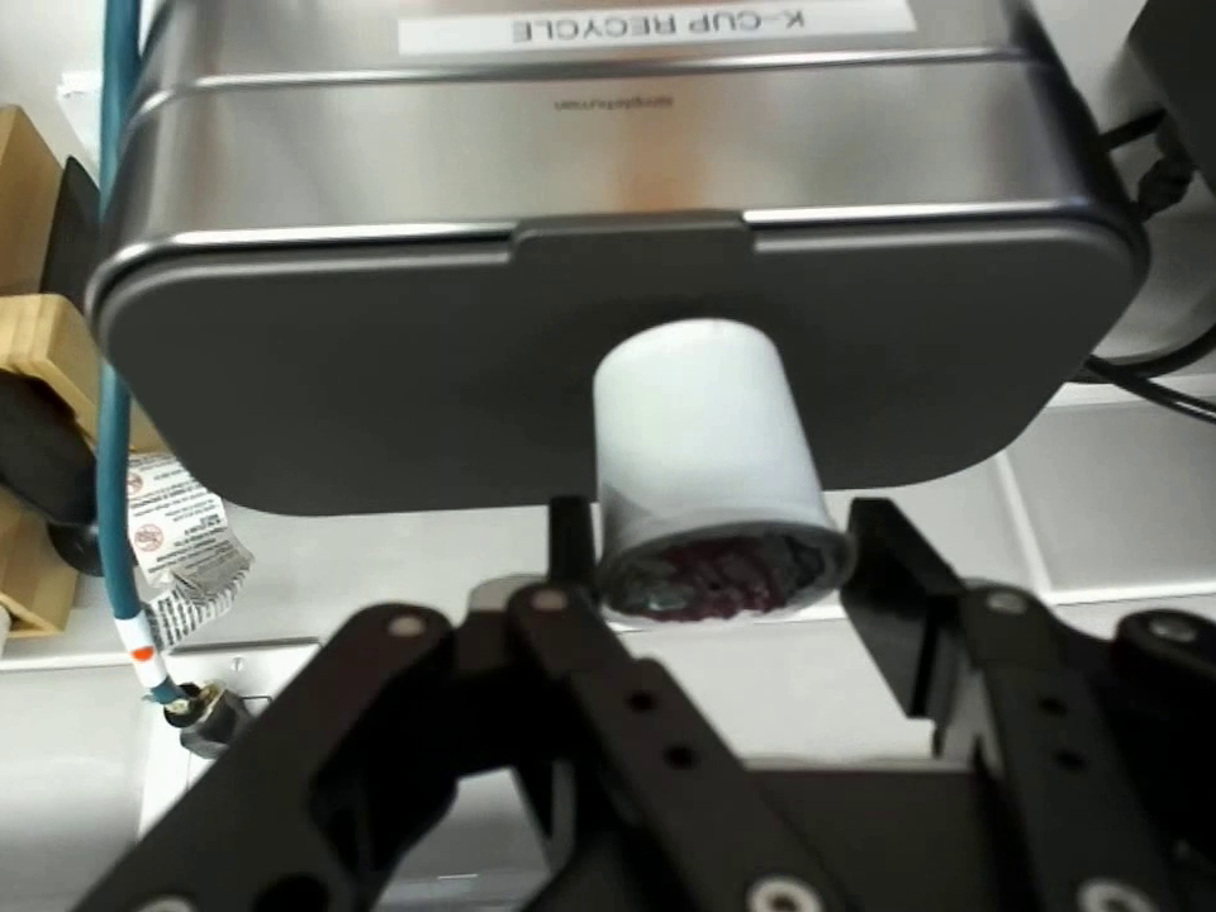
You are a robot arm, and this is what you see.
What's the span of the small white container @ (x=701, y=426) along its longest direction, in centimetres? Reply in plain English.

Roughly 5.6 cm at its longest.

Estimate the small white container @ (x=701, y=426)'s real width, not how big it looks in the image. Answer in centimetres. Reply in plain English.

I'd say 3.8 cm.

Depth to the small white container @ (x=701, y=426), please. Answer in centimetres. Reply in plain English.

About 16.0 cm.

